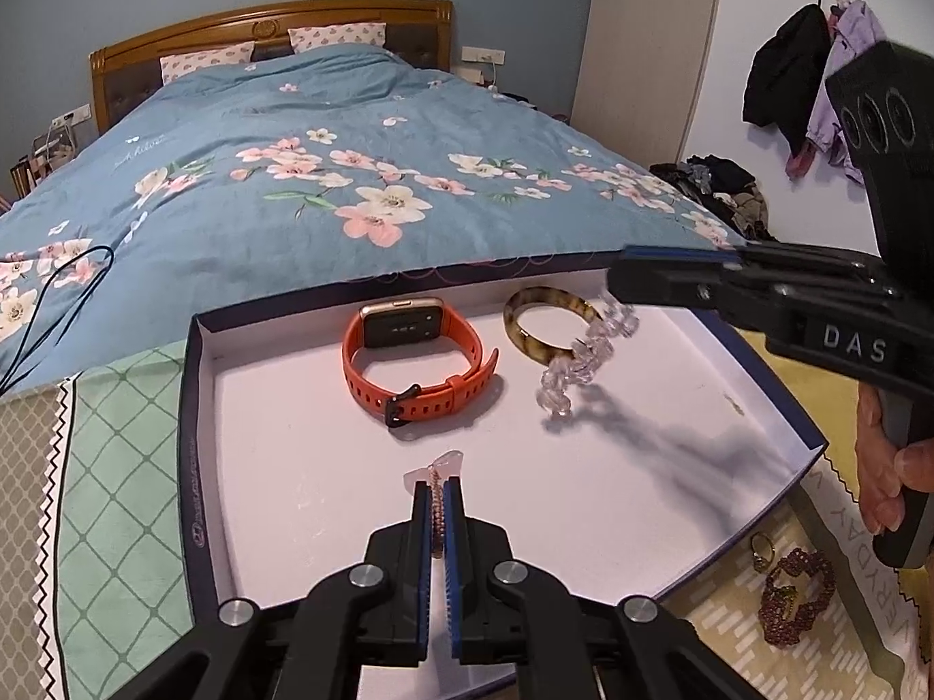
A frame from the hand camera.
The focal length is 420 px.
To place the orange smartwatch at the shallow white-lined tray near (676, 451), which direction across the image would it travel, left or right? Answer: right
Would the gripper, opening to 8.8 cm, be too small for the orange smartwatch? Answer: No
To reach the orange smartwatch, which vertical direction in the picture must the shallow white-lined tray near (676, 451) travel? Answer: up
